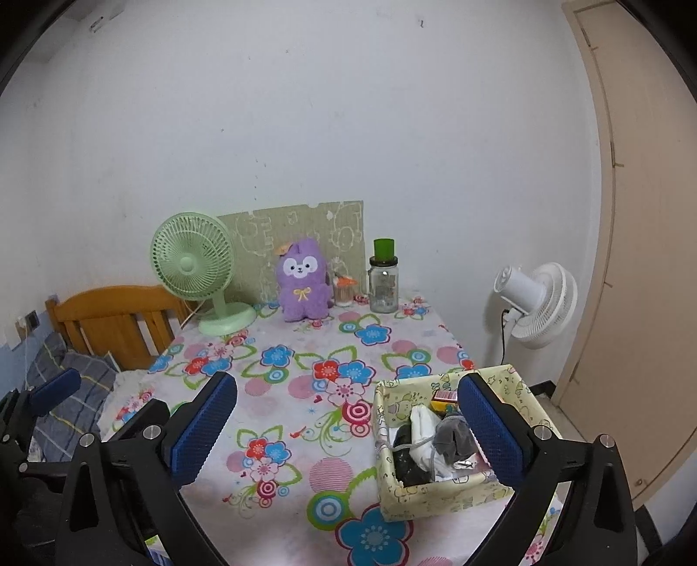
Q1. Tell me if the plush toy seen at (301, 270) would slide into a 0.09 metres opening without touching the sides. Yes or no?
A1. No

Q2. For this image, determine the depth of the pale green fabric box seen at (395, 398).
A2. 32.6 centimetres

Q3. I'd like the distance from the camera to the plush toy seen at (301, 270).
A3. 69.4 centimetres

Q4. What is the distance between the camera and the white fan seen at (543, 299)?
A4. 65.9 centimetres

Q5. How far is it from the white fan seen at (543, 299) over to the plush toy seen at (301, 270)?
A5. 72.4 centimetres

